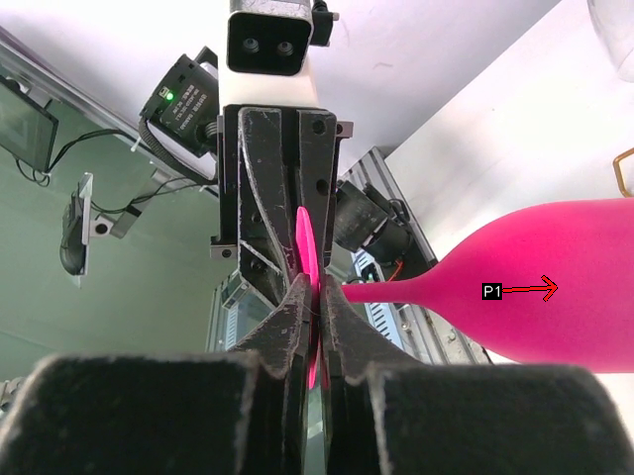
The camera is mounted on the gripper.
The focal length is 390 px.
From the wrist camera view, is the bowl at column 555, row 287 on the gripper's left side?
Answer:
No
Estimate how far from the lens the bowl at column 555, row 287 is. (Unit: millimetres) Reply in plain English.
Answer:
I'd say 147 millimetres.
